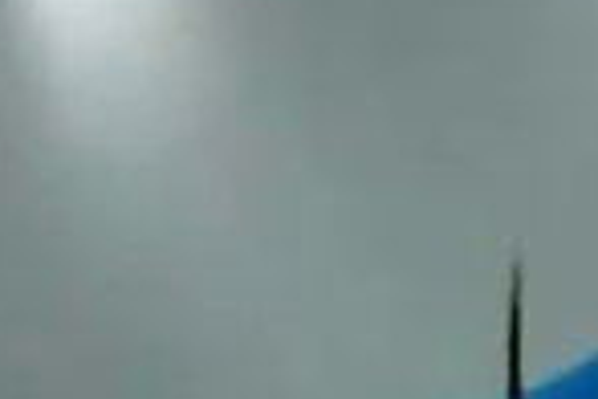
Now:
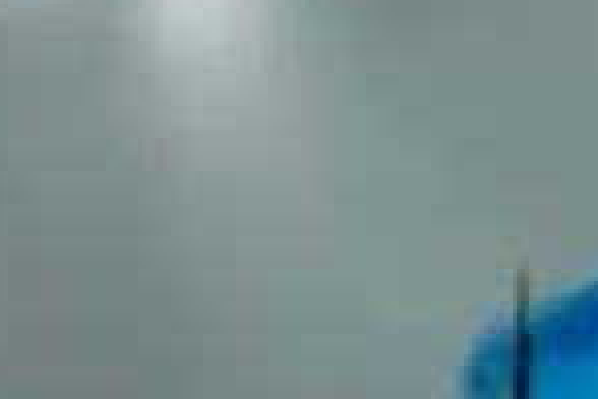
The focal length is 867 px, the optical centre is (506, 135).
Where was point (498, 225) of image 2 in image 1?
[333, 331]
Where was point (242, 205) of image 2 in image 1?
[59, 299]
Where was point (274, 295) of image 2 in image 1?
out of view
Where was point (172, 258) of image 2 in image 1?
out of view
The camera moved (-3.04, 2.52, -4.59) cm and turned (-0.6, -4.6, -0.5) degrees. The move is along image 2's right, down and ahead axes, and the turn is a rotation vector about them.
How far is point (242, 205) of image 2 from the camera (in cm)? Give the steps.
In image 1: (59, 299)
Lens distortion: too large to triangulate
Estimated depth ≈ 32.6 cm
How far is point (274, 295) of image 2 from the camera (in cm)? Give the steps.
In image 1: out of view, so can't triangulate
Estimated depth ≈ 28.5 cm
